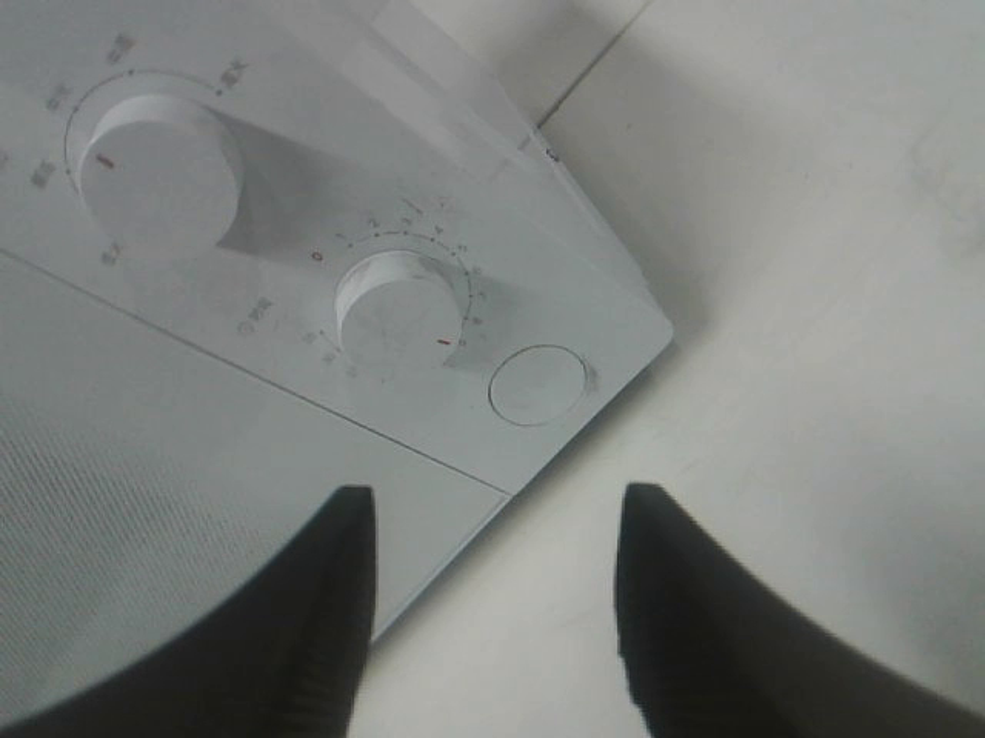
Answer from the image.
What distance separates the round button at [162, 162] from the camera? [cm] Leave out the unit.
18.6

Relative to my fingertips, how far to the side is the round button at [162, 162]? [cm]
left 7.8

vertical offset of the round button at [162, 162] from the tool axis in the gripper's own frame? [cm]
up 4.6

